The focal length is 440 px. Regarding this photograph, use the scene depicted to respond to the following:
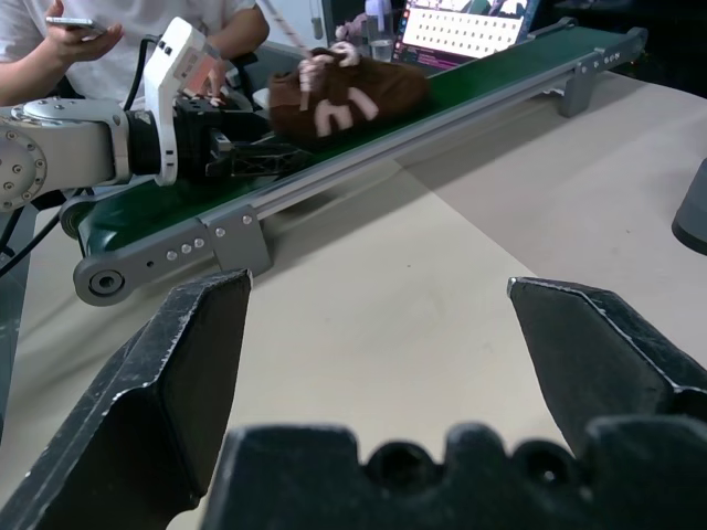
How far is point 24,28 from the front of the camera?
79.5cm

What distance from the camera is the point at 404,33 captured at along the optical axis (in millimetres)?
847

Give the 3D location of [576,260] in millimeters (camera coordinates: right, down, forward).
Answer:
(178, -2, 341)

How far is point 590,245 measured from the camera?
1.157ft

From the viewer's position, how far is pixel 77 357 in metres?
0.318

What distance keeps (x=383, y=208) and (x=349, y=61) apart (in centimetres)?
13.4

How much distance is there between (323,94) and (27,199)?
0.229 meters

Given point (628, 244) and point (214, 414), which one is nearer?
point (214, 414)

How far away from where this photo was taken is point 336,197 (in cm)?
44.5

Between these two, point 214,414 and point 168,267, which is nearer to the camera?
point 214,414

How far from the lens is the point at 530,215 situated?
39.3 centimetres

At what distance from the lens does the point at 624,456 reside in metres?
0.049

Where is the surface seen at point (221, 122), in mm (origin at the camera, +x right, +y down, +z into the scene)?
(-99, -110, 339)

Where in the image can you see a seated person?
(123, 39)

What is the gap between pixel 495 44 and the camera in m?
0.686

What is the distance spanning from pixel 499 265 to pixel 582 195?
134 mm

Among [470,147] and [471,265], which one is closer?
[471,265]

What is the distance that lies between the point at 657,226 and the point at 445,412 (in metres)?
0.259
